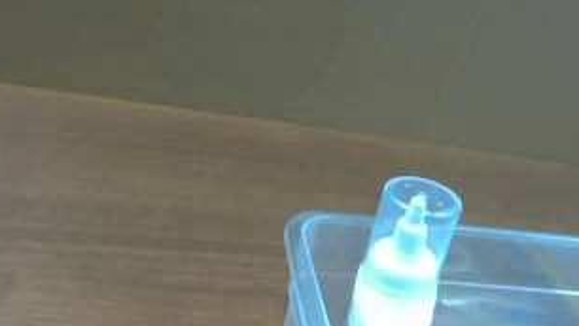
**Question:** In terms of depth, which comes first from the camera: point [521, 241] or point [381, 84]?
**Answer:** Of the two, point [521, 241] and point [381, 84], the one nearest the camera is point [521, 241].

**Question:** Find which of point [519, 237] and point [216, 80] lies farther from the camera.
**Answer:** Between point [519, 237] and point [216, 80], the object deeper in the scene is point [216, 80].

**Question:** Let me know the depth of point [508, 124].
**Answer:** As far as I can tell, point [508, 124] is 662 millimetres from the camera.

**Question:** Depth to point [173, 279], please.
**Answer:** Point [173, 279] has a depth from the camera of 385 millimetres.

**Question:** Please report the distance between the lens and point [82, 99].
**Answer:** The camera is separated from point [82, 99] by 588 millimetres.

